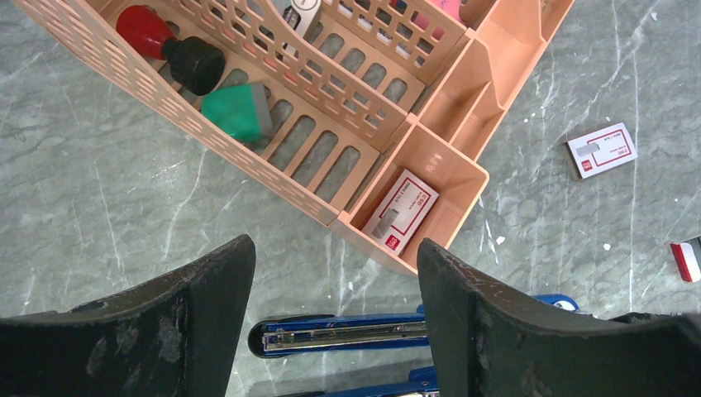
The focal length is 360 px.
| the white-and-red box at x=393, y=223 depth | 0.298 meters |
| fingertip-to-white-and-red box at x=393, y=223 lateral offset | right 0.041 meters |
